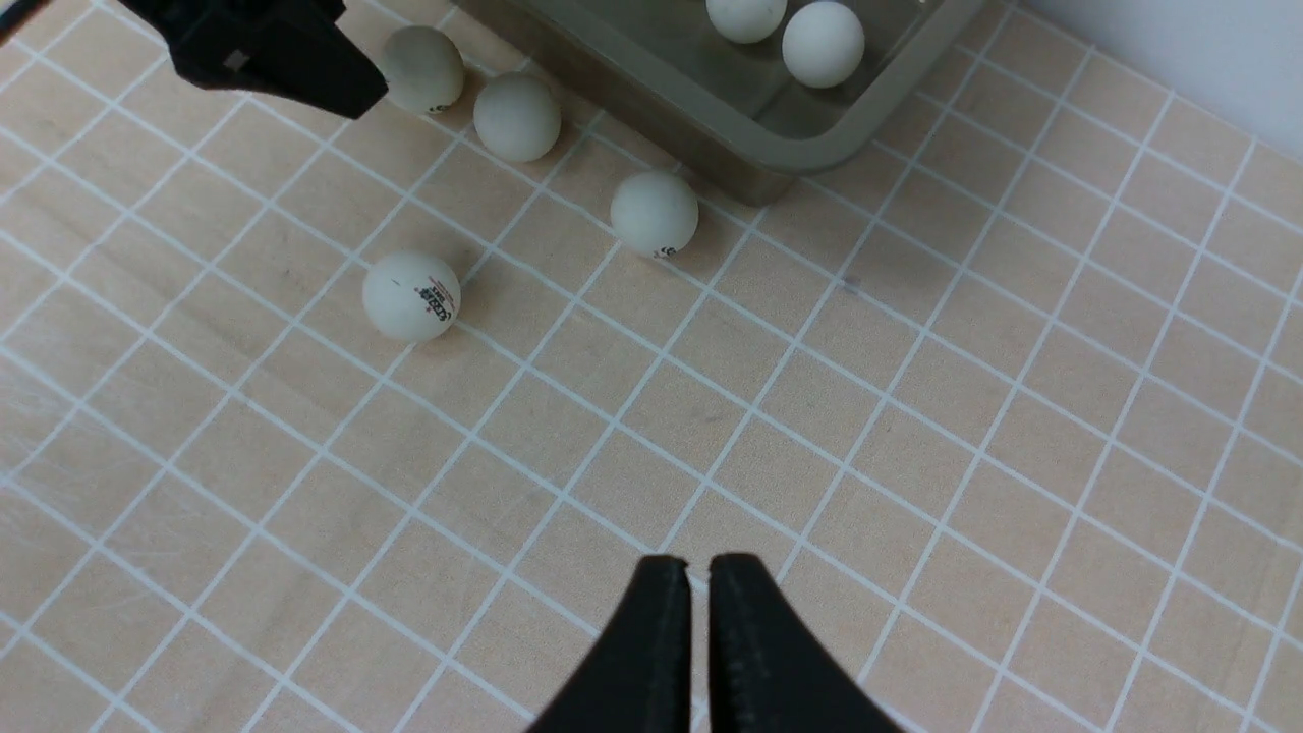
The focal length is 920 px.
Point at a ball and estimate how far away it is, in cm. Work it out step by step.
Position in the image: (409, 286)
Edges: (362, 296), (460, 296)
Apparent size = 460 - 362 = 98 px
Physical size: about 3.9 cm
Distance = focal length * physical size / apparent size = 920 * 3.9 / 98 = 36.6 cm
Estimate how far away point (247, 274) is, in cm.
41.6
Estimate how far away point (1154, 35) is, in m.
0.480
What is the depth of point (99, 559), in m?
0.369
